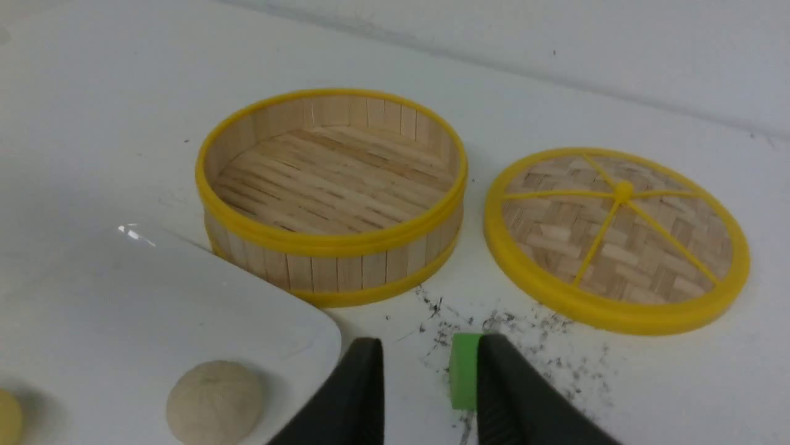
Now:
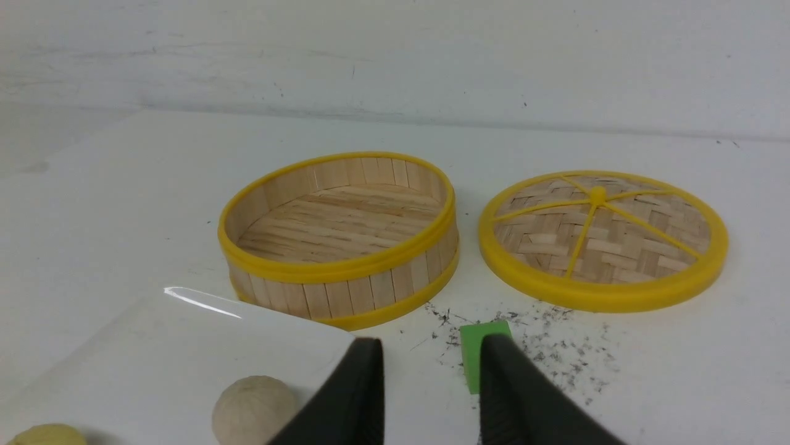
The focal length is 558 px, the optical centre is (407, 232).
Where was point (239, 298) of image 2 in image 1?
[213, 249]
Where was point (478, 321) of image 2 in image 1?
[470, 319]
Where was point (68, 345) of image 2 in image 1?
[15, 271]
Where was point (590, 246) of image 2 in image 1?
[605, 251]
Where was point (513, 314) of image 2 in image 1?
[510, 316]
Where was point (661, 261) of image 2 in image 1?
[678, 282]
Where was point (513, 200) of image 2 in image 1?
[528, 176]
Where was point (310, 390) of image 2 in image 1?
[280, 377]
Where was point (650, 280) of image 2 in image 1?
[662, 303]
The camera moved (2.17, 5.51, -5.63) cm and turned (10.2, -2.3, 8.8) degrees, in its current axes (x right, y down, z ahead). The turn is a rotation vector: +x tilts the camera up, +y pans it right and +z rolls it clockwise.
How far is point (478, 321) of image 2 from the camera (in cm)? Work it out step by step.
In image 1: (470, 319)
Lens distortion: small
Without the rotation = (470, 319) rotated by (-10.2, 2.3, -8.8) degrees = (517, 412)
Parallax in y = 412 - 321 = 91 px
Pixels from centre = 412 - 232 = 180 px
Depth = (focal length * move down - pixels from centre * move ahead) / parallax = (558 * 5.51 - 180 * (-5.63)) / 91 = (3074.58 - (-1013.4)) / 91 = 4087.98 / 91 = 44.9 cm
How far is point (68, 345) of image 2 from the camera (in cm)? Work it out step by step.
In image 1: (15, 271)
Lens distortion: small
Without the rotation = (15, 271) rotated by (-10.2, 2.3, -8.8) degrees = (52, 430)
Parallax in y = 430 - 345 = 85 px
Pixels from centre = 430 - 232 = 198 px
Depth = (focal length * move down - pixels from centre * move ahead) / parallax = (558 * 5.51 - 198 * (-5.63)) / 85 = (3074.58 - (-1114.74)) / 85 = 4189.32 / 85 = 49.3 cm
